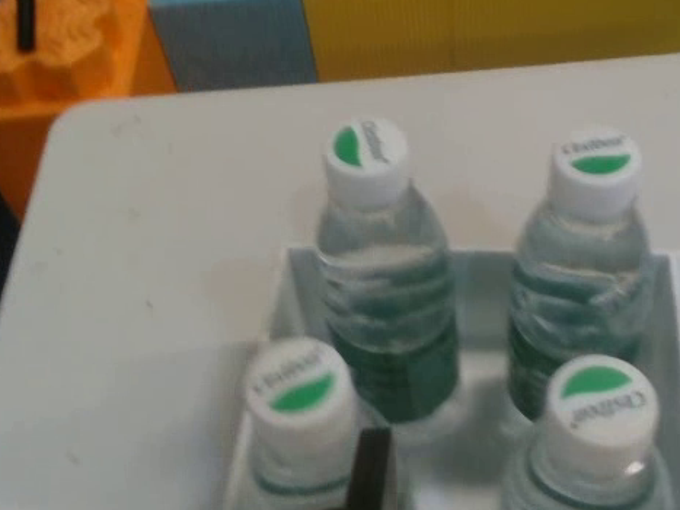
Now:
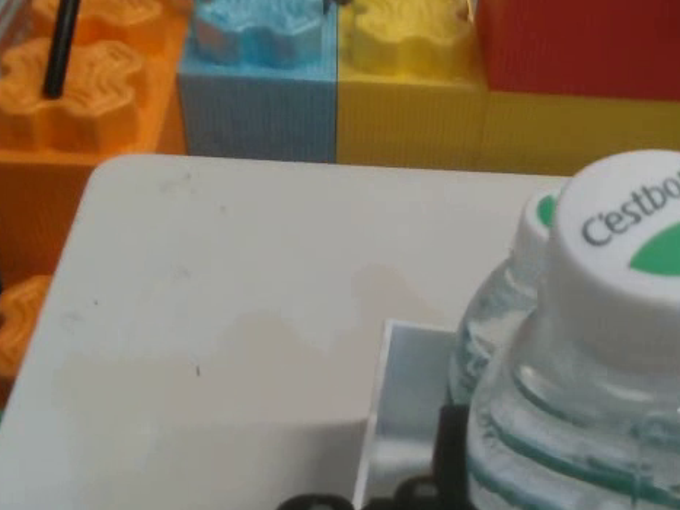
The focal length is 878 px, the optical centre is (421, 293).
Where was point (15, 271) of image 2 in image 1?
hidden
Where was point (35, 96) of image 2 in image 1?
[13, 53]
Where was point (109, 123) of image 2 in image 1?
[83, 68]
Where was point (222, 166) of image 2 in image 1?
[168, 105]
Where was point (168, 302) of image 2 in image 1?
[121, 243]
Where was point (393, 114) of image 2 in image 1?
[361, 17]
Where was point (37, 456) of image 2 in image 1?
[14, 392]
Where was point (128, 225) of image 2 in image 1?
[85, 174]
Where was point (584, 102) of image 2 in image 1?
out of view
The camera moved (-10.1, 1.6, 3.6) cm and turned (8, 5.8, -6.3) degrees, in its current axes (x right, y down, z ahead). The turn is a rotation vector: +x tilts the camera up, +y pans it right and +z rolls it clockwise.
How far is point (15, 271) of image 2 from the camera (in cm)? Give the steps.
In image 1: hidden, so can't triangulate
Estimated depth ≈ 81.1 cm
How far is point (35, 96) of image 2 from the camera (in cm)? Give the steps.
In image 1: (13, 53)
Lens distortion: small
Corrected for the turn = (13, 53) rotated by (-8, -5.8, 6.3) degrees = (-62, 123)
Shift in x = -62 − 35 = -97 px
Pixels from centre = -62 − 421 = -483 px
Depth = (focal length × move right − pixels from centre × move ahead) ÷ shift = (878 × (-10.1) − (-483) × 3.6) ÷ (-97) = (-8867.8 − (-1738.8)) ÷ (-97) = -7129 ÷ (-97) = 73.5 cm
